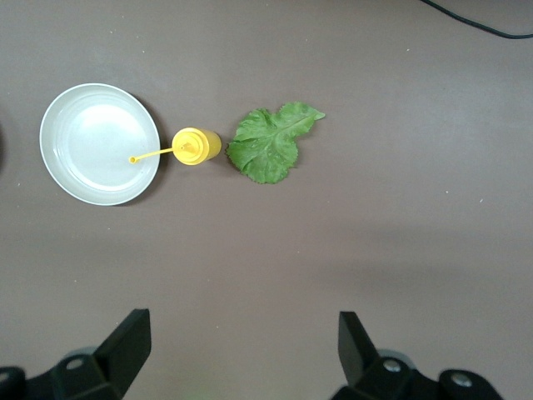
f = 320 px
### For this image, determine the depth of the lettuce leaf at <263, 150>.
53.9 centimeters from the camera.

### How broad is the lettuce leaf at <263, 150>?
Maybe 10.5 centimeters.

